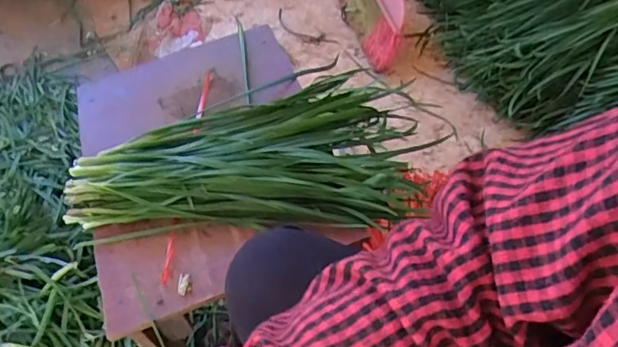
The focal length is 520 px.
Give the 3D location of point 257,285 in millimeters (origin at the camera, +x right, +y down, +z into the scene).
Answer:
(-45, 96, 452)

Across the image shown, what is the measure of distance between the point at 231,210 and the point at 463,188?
0.361 meters

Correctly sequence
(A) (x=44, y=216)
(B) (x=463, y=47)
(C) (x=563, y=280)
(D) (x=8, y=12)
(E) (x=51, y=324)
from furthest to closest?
1. (D) (x=8, y=12)
2. (B) (x=463, y=47)
3. (A) (x=44, y=216)
4. (E) (x=51, y=324)
5. (C) (x=563, y=280)

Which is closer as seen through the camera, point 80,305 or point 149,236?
point 149,236

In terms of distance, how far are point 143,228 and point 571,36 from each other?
0.867 m

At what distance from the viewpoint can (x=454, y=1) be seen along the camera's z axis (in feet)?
3.857

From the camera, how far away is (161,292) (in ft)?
1.942

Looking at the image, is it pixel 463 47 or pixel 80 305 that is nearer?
pixel 80 305

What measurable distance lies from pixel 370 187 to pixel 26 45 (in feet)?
3.901

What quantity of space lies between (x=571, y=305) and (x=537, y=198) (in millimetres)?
53

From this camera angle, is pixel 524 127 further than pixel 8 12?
No

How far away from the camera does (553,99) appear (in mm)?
974

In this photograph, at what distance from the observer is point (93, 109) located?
0.798 m

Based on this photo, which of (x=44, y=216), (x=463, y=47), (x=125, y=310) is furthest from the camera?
(x=463, y=47)

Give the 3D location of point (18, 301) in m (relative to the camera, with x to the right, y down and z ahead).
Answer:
(-0.445, 0.197, 0.804)

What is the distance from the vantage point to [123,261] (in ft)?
2.046

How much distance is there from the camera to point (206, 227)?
634 millimetres

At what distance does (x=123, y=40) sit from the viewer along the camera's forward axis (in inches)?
53.25

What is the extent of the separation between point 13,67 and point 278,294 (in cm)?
120.8

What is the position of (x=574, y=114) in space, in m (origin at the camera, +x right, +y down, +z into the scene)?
(0.482, -0.108, 0.953)

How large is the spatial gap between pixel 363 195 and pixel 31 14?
128.2cm

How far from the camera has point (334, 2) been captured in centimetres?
134.7

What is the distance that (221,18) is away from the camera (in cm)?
137.6
